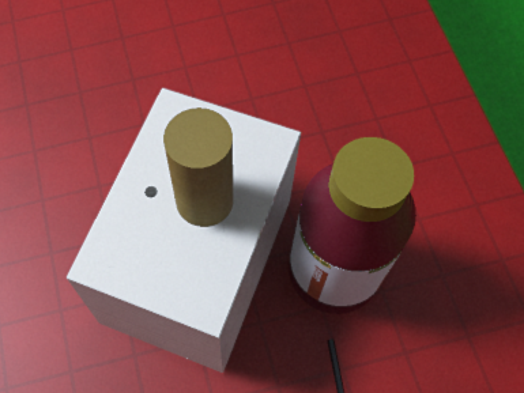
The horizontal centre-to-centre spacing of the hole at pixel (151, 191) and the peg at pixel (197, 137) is 1 inch.
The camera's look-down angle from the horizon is 65°.
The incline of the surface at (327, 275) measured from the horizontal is 90°.
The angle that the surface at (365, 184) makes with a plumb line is 90°.
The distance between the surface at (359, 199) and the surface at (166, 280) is 3 inches.
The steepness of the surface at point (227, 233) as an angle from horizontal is 0°.
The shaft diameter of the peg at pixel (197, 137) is 1 inch.
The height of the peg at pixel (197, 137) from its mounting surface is 2 inches.
